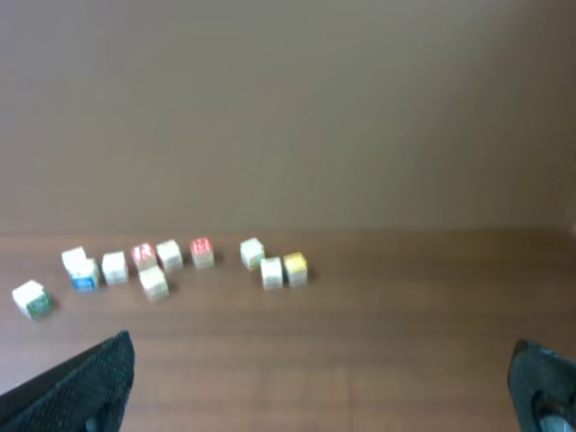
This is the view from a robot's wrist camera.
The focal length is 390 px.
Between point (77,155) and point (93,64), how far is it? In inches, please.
about 6.2 in
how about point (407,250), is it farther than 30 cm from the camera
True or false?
true
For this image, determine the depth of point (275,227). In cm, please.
about 73.3 cm
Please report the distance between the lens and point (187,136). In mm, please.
about 627 mm
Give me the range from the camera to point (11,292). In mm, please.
about 623 mm
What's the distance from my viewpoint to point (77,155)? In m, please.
about 0.649 m
